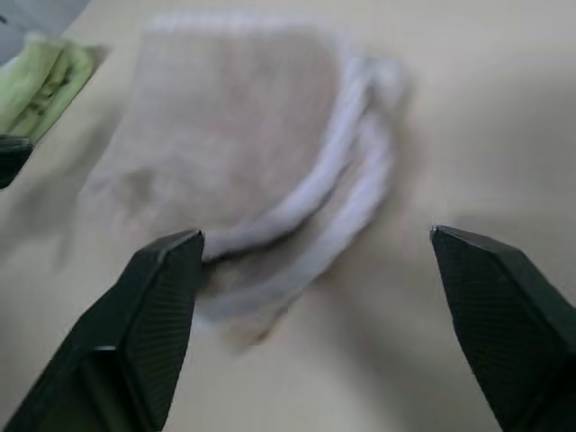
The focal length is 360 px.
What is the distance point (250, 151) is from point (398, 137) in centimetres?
6.3

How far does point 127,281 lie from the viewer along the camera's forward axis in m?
0.066

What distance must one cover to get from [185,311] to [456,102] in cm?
11.1

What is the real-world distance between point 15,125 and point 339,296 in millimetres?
406

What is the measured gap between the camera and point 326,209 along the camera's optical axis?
0.408ft

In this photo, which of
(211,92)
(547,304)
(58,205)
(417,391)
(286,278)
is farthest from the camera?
(58,205)

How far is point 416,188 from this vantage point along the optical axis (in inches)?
4.53

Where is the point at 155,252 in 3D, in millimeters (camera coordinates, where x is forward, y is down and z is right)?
(74, 8, -27)

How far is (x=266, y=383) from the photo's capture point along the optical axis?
11.9 cm

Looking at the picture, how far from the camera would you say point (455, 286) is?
0.085 m

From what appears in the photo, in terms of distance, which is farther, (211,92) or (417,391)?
(211,92)

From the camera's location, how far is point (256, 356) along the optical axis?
124mm

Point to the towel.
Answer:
(234, 135)

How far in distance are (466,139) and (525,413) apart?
0.081 meters

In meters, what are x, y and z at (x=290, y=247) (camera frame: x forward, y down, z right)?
(0.126, 0.011, 0.002)

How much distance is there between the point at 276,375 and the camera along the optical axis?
0.388 feet

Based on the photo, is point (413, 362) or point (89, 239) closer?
point (413, 362)

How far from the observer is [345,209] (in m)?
0.122
